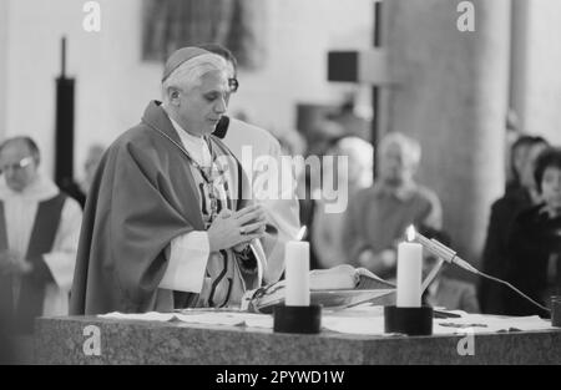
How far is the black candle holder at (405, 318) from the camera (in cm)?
776.6
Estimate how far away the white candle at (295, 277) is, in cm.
780.5
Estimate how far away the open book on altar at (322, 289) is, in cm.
904.7
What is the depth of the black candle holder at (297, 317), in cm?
777.0
